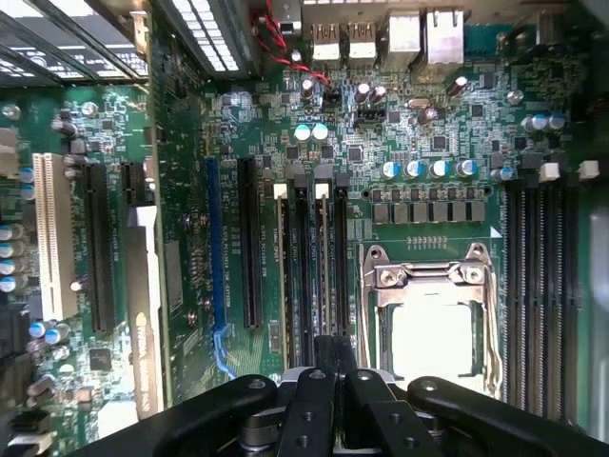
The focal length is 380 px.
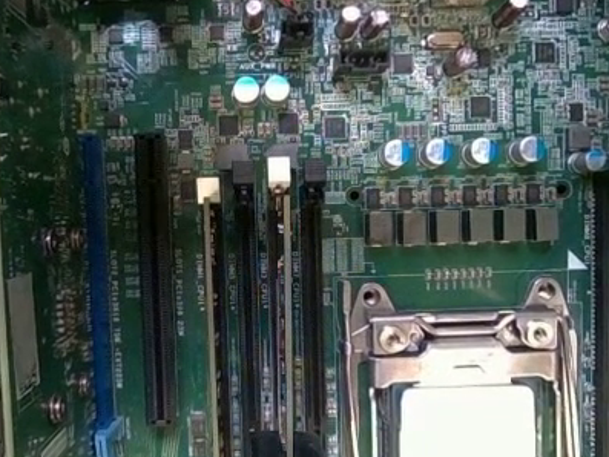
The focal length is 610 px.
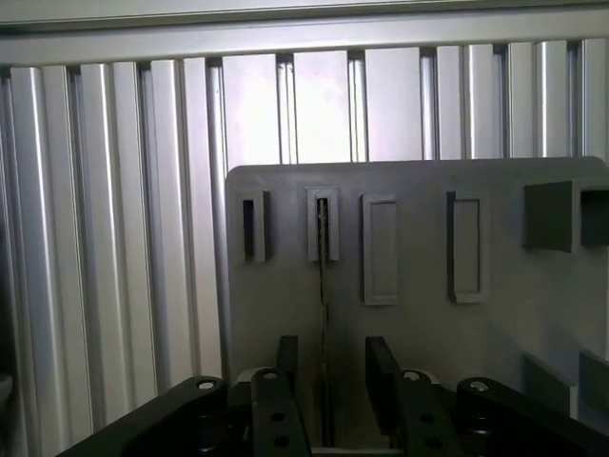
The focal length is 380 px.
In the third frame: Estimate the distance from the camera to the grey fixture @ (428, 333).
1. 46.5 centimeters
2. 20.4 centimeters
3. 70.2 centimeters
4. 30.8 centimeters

2. 20.4 centimeters

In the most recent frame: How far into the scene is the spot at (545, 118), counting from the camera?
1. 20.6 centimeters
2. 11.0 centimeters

1. 20.6 centimeters

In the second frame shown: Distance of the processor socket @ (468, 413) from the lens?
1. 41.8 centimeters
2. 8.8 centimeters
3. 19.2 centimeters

3. 19.2 centimeters

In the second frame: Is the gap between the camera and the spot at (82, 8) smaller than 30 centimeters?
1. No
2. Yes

2. Yes

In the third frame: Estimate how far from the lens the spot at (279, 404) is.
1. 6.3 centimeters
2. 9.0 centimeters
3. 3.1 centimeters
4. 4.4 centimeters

2. 9.0 centimeters

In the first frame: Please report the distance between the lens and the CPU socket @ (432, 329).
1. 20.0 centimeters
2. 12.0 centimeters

1. 20.0 centimeters

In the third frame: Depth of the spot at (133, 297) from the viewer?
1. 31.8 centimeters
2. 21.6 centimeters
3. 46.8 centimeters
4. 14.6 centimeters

2. 21.6 centimeters

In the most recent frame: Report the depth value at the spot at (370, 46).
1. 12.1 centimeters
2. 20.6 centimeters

2. 20.6 centimeters

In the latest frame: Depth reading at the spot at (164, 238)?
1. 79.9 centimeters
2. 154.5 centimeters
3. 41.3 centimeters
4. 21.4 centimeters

4. 21.4 centimeters

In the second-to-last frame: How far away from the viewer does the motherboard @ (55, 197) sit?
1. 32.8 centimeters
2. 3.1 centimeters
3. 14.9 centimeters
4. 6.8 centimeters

3. 14.9 centimeters

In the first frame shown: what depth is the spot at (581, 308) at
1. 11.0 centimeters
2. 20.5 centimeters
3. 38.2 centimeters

2. 20.5 centimeters

